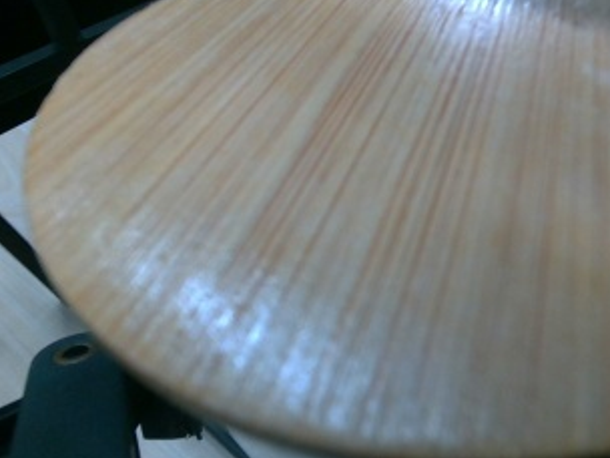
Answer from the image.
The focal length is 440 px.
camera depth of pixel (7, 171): 0.369 m
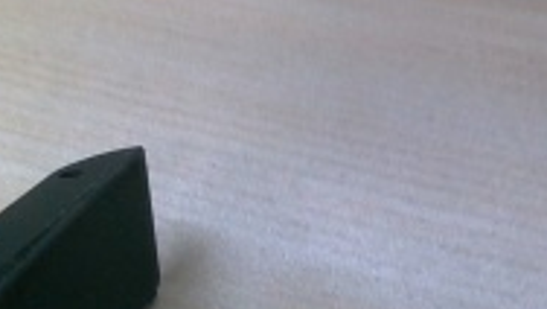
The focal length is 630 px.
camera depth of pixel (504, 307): 0.094 m
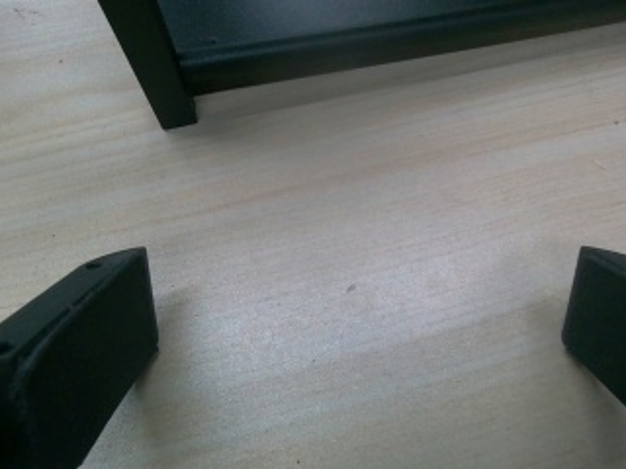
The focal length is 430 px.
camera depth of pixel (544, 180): 0.124 m
